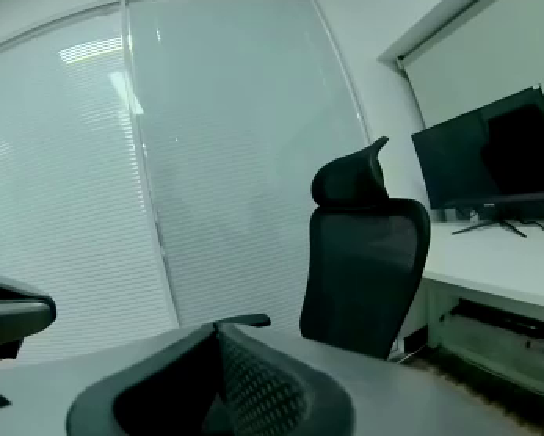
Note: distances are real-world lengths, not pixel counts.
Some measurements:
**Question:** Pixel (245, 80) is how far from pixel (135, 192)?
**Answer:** That's roughly 0.823 m.

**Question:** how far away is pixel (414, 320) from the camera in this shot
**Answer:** 1.452 m or so.

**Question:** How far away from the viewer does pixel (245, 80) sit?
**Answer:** It's 1.158 m away.

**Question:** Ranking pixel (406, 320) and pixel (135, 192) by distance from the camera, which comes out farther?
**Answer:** Pixel (406, 320) is the more distant one.

